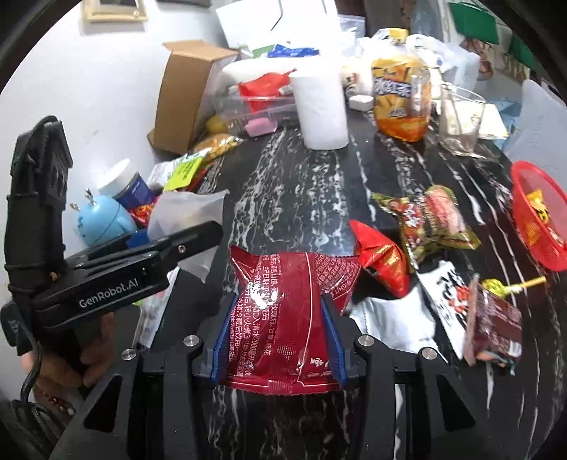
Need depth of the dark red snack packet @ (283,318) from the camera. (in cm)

10.5 cm

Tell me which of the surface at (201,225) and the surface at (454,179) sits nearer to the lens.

The surface at (201,225)

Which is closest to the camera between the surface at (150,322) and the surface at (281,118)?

The surface at (150,322)

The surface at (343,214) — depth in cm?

23.4 cm

